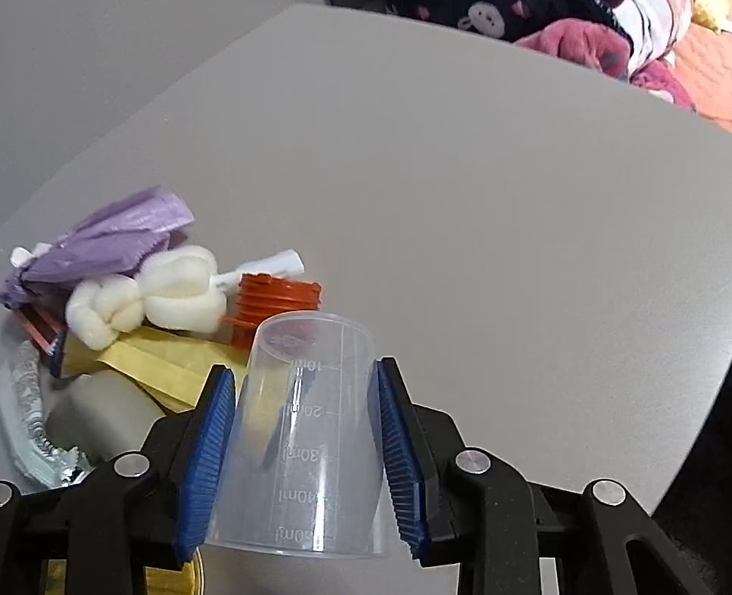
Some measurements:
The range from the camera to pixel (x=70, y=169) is 0.36 meters.
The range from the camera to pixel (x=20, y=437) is 0.16 meters.
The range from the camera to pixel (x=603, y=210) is 0.22 meters.
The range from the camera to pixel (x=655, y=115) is 0.24 meters.
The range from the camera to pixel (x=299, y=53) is 0.37 meters.
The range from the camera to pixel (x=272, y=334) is 0.12 meters.
